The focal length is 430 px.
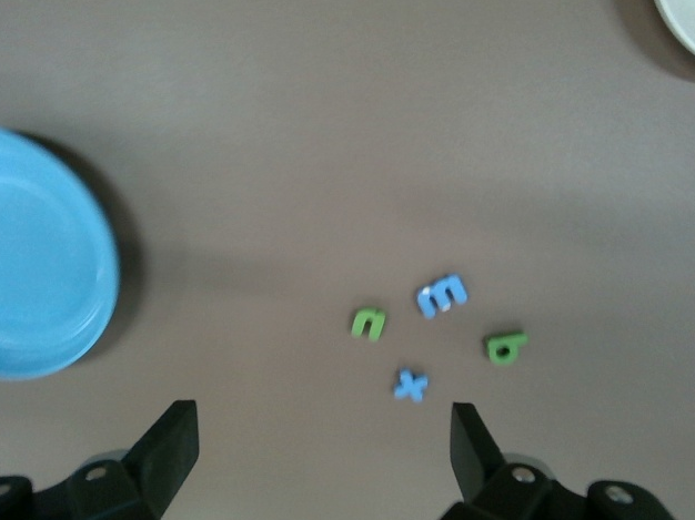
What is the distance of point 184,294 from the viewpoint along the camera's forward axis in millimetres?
353

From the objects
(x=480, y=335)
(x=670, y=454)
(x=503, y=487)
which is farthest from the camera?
(x=670, y=454)

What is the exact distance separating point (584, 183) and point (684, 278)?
0.386 ft

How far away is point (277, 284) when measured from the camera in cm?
34.9

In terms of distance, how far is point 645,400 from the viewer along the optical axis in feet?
1.21

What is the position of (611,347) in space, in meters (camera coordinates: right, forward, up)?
(0.221, 0.356, -0.074)

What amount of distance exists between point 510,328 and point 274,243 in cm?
20.5

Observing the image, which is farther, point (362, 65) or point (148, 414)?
point (148, 414)

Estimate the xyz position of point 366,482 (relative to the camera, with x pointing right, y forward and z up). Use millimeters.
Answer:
(18, 396, -208)

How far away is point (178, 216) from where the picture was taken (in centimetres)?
33.7

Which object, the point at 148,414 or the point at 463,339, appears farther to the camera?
the point at 148,414

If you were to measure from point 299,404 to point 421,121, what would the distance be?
0.26 meters

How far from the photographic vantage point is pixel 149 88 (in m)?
0.31

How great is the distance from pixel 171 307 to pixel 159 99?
0.16 metres

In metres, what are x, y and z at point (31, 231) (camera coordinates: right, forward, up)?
(-0.249, 0.338, 0.023)

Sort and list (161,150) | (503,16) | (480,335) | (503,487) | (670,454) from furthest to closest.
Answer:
(670,454)
(480,335)
(161,150)
(503,16)
(503,487)

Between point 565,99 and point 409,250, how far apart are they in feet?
0.52

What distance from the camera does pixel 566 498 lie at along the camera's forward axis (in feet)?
0.33

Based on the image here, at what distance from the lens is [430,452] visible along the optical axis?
1.268 ft

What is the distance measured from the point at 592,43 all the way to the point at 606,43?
1.0 centimetres

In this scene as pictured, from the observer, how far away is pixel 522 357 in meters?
0.36

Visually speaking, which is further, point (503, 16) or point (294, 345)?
point (294, 345)

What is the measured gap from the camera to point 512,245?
1.104ft
